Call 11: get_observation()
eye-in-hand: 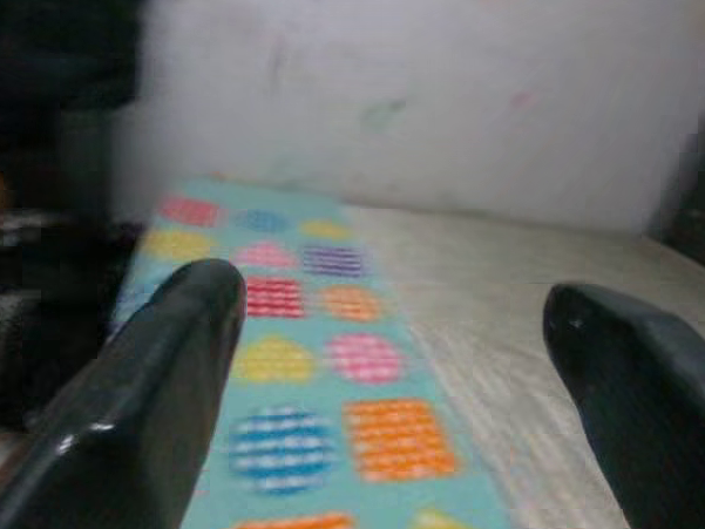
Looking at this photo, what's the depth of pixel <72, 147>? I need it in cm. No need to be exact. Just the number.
91
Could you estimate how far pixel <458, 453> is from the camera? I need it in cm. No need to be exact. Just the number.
64
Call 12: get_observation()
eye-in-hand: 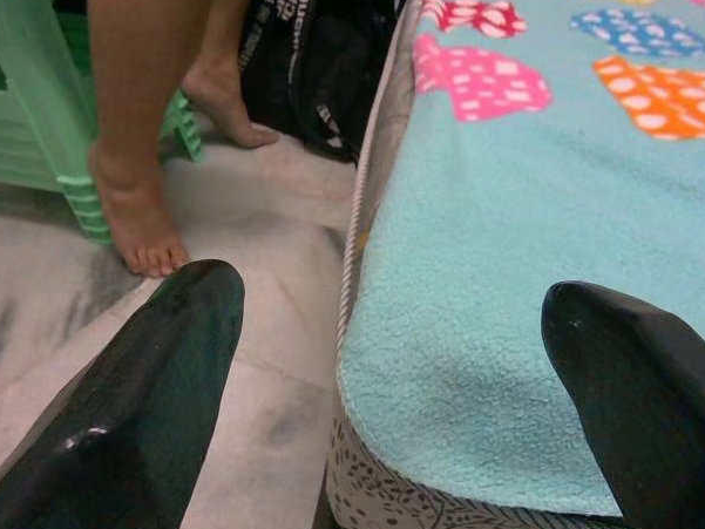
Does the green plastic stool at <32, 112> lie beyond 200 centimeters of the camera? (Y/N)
N.
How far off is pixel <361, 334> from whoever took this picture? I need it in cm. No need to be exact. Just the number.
19
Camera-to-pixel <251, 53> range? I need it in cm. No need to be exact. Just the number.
102
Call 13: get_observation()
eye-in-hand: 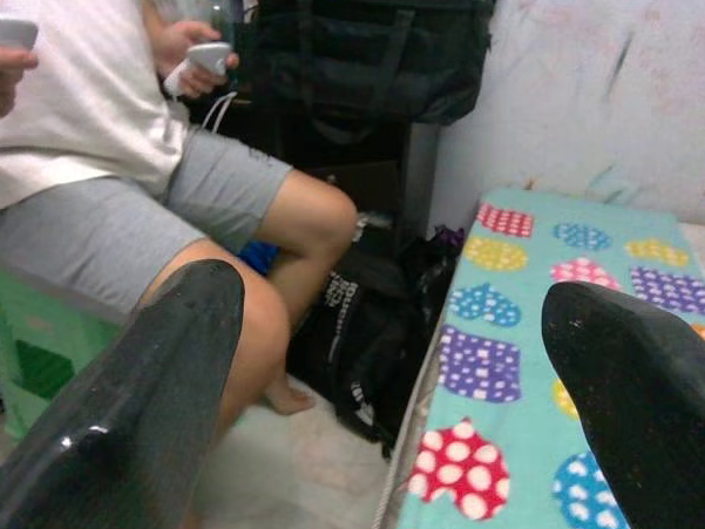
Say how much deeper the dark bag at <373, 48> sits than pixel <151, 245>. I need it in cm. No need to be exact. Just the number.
34
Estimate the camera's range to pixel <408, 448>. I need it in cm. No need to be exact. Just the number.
58
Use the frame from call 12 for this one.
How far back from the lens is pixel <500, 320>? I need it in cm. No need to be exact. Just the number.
19
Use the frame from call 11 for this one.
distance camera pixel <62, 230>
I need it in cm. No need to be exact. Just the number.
99
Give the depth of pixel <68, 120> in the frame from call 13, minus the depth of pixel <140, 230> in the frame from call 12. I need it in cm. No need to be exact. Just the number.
-15
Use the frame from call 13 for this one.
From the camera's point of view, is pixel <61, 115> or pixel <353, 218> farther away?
pixel <353, 218>
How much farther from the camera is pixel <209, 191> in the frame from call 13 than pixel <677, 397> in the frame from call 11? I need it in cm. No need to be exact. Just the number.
75
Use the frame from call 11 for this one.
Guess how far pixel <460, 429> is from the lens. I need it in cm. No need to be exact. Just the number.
69
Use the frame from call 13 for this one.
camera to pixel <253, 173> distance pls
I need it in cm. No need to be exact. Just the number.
84
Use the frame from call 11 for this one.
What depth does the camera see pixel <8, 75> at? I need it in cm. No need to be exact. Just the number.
83
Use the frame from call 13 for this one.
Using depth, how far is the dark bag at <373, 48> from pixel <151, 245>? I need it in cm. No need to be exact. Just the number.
59
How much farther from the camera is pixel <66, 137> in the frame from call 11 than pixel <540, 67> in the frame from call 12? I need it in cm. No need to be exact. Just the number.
51
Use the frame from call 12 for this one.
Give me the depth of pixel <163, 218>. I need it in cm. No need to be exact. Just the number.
78
